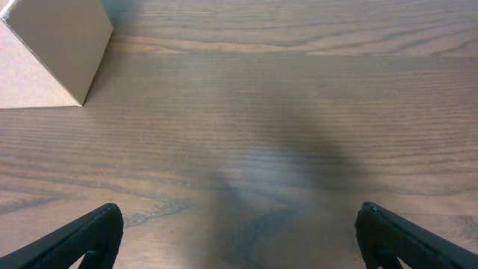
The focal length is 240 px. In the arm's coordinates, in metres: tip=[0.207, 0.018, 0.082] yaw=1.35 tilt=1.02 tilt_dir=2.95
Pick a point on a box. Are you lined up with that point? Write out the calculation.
Box: at (55, 31)
Spot straight below the gripper: (241, 255)
Offset right in the image ≈ -0.163 m
Offset up in the image ≈ 0.168 m
Image right, in the arm's axes = (cos(yaw), sin(yaw)) = (cos(1.35), sin(1.35)) = (0.219, 0.976)
Image up, in the arm's axes = (-sin(yaw), cos(yaw)) = (-0.976, 0.219)
Move = offset right × image right + offset up × image up = -0.163 × (0.219, 0.976) + 0.168 × (-0.976, 0.219) = (-0.200, -0.122) m
Goal = tip + move = (0.207, 0.018) + (-0.200, -0.122) = (0.007, -0.104) m
Distance to move = √((-0.200)² + (-0.122)²) = 0.234 m
Lined up (within 0.02 m)? 0.234 ≥ 0.02, so no
